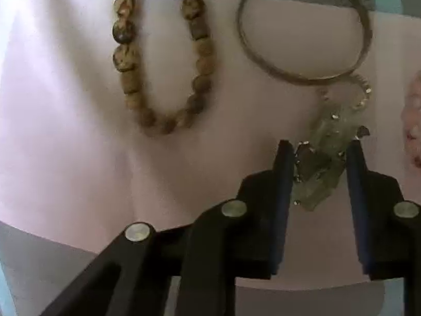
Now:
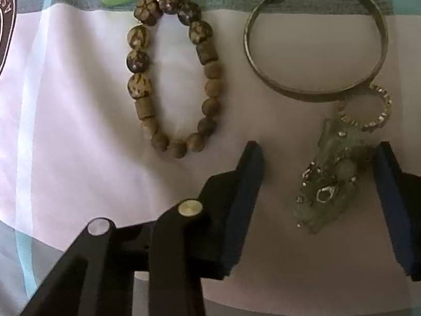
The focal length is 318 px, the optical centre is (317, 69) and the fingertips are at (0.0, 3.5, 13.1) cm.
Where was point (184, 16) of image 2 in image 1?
out of view
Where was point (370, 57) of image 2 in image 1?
[352, 48]
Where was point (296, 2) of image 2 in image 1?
out of view
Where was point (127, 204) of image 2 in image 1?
[106, 185]
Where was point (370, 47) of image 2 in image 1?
[353, 39]
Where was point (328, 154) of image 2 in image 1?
[321, 136]
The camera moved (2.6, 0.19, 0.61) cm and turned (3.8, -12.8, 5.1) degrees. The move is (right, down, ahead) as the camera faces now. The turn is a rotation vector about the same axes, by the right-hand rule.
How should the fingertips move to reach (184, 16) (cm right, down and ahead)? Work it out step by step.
In image 1: out of view, so can't triangulate
Depth by eye ≈ 13.4 cm
Right of the camera ≈ -6.0 cm
Down from the camera ≈ -2.4 cm
From the fingertips = (right, down, depth) - fingertips = (-6.0, -2.4, 13.4) - (0.0, 3.5, 13.1) = (-6.0, -5.9, 0.3) cm
Between the fingers? no
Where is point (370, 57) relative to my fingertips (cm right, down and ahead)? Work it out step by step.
In image 1: (352, 48)
Lens distortion: small
Without the rotation = (352, 48) rotated by (-3.8, 12.8, -5.1) degrees = (426, 62)
Parallax in x = 426 - 370 = 56 px
Pixels from centre = 426 - 317 = 109 px
Depth = (focal length · move right - pixels from centre · move ahead) / parallax = (318 · 2.6 - 109 · 0.61) / 56 = (826.8 - 66.49) / 56 = 760.31 / 56 = 13.6 cm
Right of the camera = (x - centre x) · depth / focal length = (370 - 317) · 13.6 / 318 = 2.3 cm
Down from the camera = (y - centre y) · depth / focal length = (57 - 69) · 13.6 / 318 = -0.5 cm
From the fingertips = (right, down, depth) - fingertips = (2.3, -0.5, 13.6) - (0.0, 3.5, 13.1) = (2.3, -4.0, 0.5) cm
Between the fingers? no
